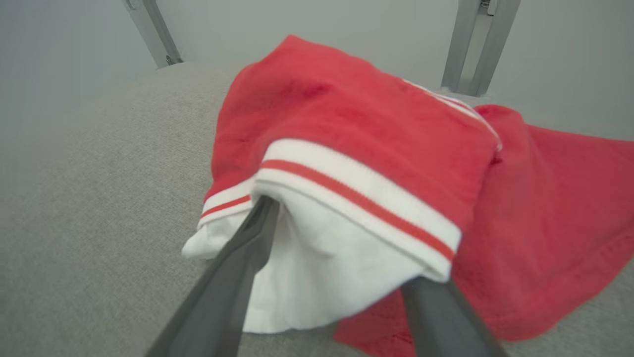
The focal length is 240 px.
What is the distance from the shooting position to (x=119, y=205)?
213mm

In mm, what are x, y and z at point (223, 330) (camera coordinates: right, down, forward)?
(-23, 39, 60)

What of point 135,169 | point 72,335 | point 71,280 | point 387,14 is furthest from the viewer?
point 387,14

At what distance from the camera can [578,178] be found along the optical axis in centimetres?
13.8

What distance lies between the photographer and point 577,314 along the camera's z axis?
116 mm

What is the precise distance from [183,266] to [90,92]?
2.838 ft

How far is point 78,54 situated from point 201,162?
0.784 meters

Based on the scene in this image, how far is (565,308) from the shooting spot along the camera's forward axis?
113 millimetres

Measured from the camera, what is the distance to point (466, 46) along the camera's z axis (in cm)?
48.4

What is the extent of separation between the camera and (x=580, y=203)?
132mm

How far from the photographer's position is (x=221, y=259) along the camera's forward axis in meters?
0.072

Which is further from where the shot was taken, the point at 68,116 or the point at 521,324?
the point at 68,116

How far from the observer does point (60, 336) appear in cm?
14.6

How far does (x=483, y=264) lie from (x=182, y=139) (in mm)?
292

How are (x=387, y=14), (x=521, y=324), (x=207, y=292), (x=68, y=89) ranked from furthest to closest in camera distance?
(x=68, y=89)
(x=387, y=14)
(x=521, y=324)
(x=207, y=292)

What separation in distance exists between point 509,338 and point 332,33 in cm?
65.2

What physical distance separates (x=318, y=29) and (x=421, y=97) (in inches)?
23.43

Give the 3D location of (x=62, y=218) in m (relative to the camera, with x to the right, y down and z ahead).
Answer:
(-0.234, 0.039, 0.214)

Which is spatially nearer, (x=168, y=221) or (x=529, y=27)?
(x=168, y=221)

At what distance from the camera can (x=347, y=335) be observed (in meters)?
0.119

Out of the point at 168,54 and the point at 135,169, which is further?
the point at 168,54

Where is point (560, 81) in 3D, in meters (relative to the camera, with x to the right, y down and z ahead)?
(0.457, -0.178, 0.434)

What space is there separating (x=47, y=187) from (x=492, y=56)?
2.358 feet
